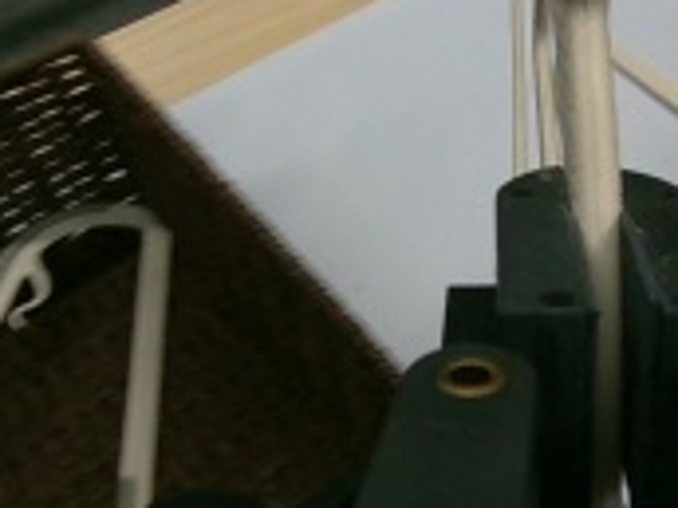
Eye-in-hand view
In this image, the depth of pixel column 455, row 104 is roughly 49.4 centimeters.
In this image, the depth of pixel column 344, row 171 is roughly 47.4 centimeters.
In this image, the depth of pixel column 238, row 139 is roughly 49.1 centimeters.
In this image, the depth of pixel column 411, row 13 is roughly 53.8 centimeters.
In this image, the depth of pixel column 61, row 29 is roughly 155.4 centimeters.
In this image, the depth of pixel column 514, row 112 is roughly 48.6 centimeters.
